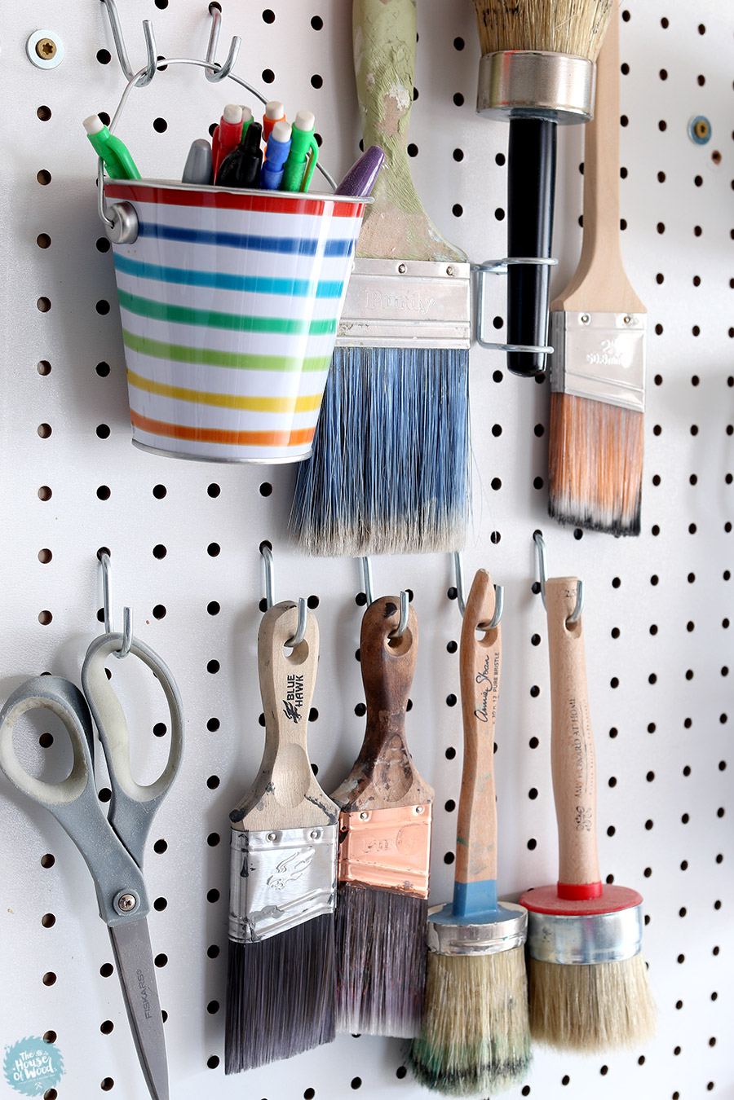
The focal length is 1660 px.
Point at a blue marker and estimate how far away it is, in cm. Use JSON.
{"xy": [276, 156], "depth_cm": 61.6}
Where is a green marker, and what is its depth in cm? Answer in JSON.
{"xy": [301, 154], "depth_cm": 62.2}
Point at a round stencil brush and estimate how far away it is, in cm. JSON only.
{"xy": [580, 904], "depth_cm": 78.5}
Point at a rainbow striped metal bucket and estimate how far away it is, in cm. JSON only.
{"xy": [230, 316], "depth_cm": 62.8}
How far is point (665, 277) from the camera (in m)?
0.851
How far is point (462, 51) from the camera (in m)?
0.773
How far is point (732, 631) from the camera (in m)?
0.898
